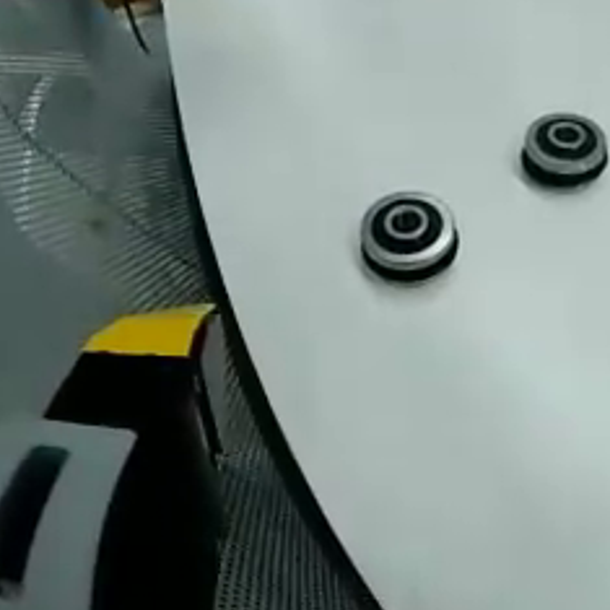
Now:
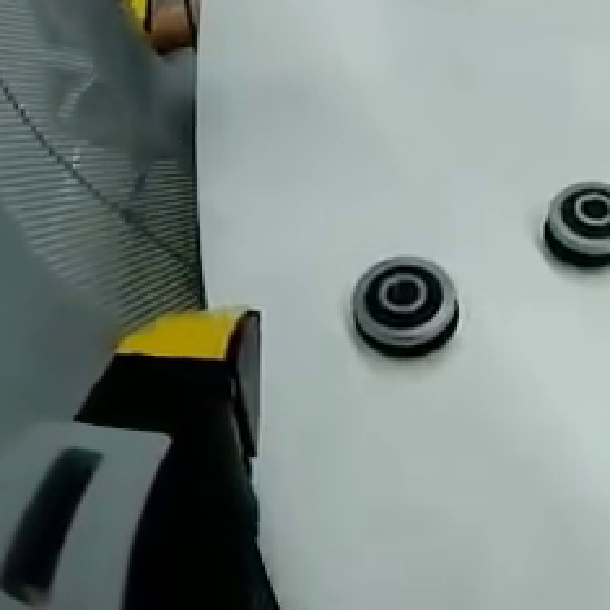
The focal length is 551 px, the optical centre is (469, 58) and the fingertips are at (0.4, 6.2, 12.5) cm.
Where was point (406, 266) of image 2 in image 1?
[405, 199]
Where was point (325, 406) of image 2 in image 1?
[342, 335]
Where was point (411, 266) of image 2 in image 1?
[410, 198]
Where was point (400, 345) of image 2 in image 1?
[408, 269]
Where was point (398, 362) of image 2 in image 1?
[407, 285]
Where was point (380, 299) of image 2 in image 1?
[386, 229]
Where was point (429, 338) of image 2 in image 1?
[434, 261]
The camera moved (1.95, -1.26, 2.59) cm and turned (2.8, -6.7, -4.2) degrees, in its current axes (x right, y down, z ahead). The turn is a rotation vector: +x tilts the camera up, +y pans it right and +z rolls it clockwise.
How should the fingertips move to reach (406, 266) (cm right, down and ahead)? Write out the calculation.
In image 1: (405, 199)
Lens distortion: small
Corrected for the turn = (405, 199) rotated by (-2.8, 6.7, 4.2) degrees = (458, 224)
Disparity in x = 458 - 406 = 52 px
Pixels from centre = 458 - 469 = -11 px
Depth = (focal length · move right - pixels from centre · move ahead) / disparity = (551 · 1.95 - (-11) · 2.59) / 52 = (1074.45 - (-28.49)) / 52 = 1102.94 / 52 = 21.2 cm
Right of the camera ≈ -2.6 cm
Down from the camera ≈ 8.5 cm
From the fingertips = (right, down, depth) - fingertips = (-2.6, 8.5, 21.2) - (0.4, 6.2, 12.5) = (-3.0, 2.3, 8.7) cm
Would closing now pinch that exact spot? no
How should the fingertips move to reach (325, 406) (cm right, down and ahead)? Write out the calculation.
In image 1: (342, 335)
Lens distortion: too large to triangulate
Depth ≈ 17.4 cm
Right of the camera ≈ -5.5 cm
Down from the camera ≈ 13.2 cm
From the fingertips = (right, down, depth) - fingertips = (-5.5, 13.2, 17.4) - (0.4, 6.2, 12.5) = (-5.9, 7.0, 4.9) cm
Would closing now pinch that exact spot? no
